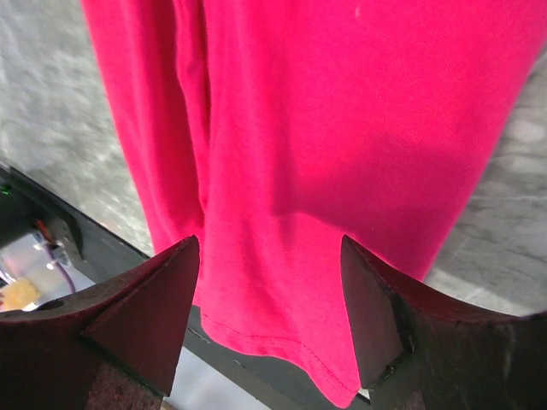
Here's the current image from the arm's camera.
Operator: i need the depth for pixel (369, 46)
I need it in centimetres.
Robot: Depth: 10.7 centimetres.
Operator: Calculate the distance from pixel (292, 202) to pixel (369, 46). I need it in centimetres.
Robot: That's roughly 7.4 centimetres.
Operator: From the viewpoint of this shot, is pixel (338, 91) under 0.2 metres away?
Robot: yes
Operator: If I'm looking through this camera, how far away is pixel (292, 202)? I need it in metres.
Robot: 0.157 metres.
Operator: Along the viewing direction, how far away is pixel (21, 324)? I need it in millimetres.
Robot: Roughly 49 millimetres.
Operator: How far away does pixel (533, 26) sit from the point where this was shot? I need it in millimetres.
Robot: It's 87 millimetres away.
